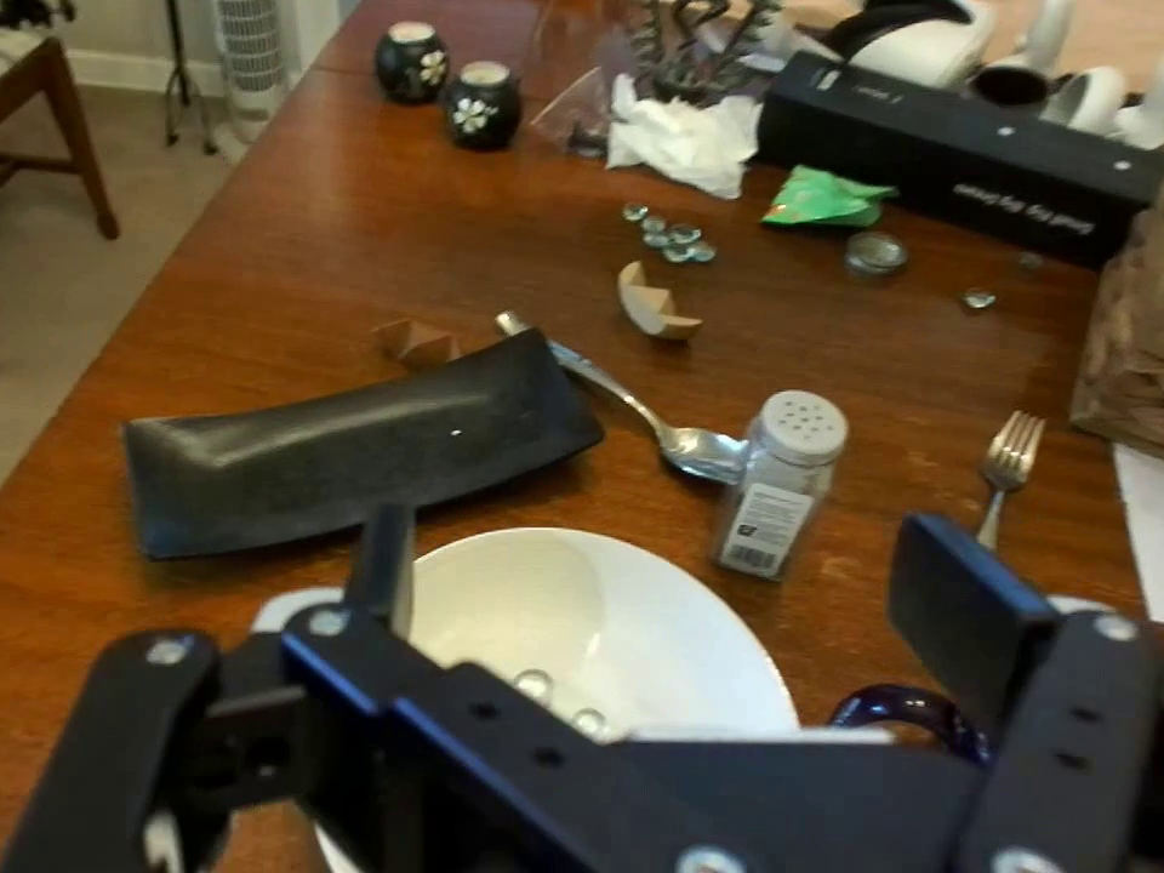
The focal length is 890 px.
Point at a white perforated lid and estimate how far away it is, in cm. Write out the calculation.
Location: (804, 427)
Endpoints: (760, 428), (846, 428)
Size in the image = 846 - 760 = 86 px
True size ≈ 4.1 cm
Depth = focal length * true size / size in the image = 890 * 4.1 / 86 = 42.4 cm
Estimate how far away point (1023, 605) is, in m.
0.125
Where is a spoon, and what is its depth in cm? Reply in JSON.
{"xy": [706, 455], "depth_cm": 53.0}
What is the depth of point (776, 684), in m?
0.420
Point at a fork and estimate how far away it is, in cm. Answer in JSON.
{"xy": [1008, 462], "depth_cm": 54.8}
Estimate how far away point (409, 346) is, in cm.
58.3
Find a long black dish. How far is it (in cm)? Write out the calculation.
Location: (353, 450)
Endpoints: (132, 500), (580, 397)
Size in the image = sqrt((580 - 132)^2 + (500 - 397)^2) = 460 px
True size ≈ 25.8 cm
Depth = focal length * true size / size in the image = 890 * 25.8 / 460 = 49.9 cm
